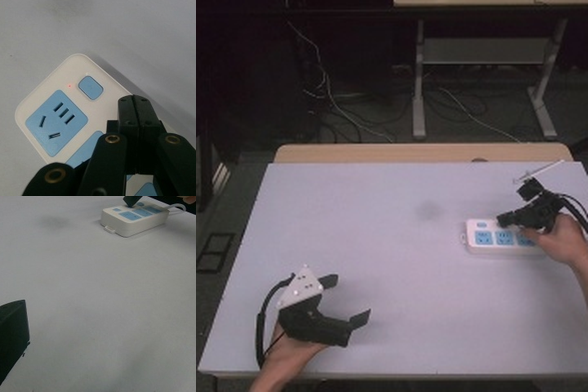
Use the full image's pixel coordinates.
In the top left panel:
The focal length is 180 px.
The blue switch button at [90, 87] has a depth from the camera of 0.124 metres.
A straight line from the small red light at [69, 85] to the blue switch button at [90, 87] would be 0.016 metres long.
Side to side, the width of the blue switch button at [90, 87] is about 0.011 metres.
The small red light at [69, 85] has a depth from the camera of 0.127 metres.
